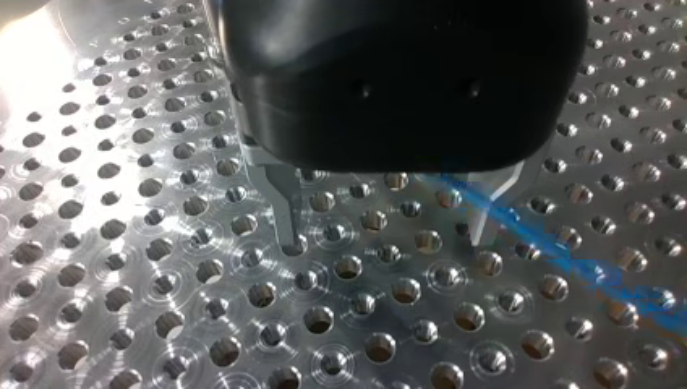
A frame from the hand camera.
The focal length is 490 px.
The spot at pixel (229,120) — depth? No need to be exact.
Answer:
Roughly 20 centimetres from the viewpoint.
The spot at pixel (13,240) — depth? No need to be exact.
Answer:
Roughly 17 centimetres from the viewpoint.
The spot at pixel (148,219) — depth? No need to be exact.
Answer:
Roughly 17 centimetres from the viewpoint.
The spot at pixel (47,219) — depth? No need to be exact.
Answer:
Roughly 18 centimetres from the viewpoint.
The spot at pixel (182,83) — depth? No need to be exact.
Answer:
Roughly 22 centimetres from the viewpoint.
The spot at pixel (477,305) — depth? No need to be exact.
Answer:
Roughly 15 centimetres from the viewpoint.
